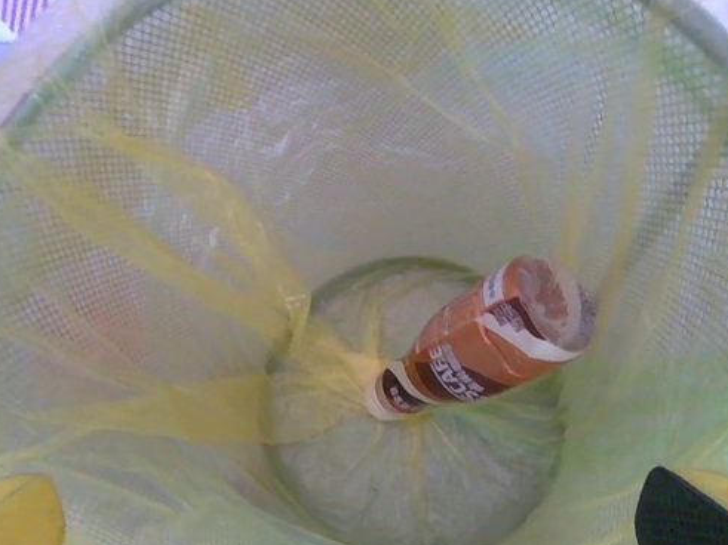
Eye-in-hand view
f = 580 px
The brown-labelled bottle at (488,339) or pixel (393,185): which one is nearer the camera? the brown-labelled bottle at (488,339)
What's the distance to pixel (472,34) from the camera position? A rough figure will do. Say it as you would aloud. twenty-four centimetres
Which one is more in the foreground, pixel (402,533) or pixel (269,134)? pixel (269,134)
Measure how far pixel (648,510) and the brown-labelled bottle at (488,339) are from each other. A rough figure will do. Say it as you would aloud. twenty-one centimetres
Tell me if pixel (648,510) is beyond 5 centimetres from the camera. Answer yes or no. yes
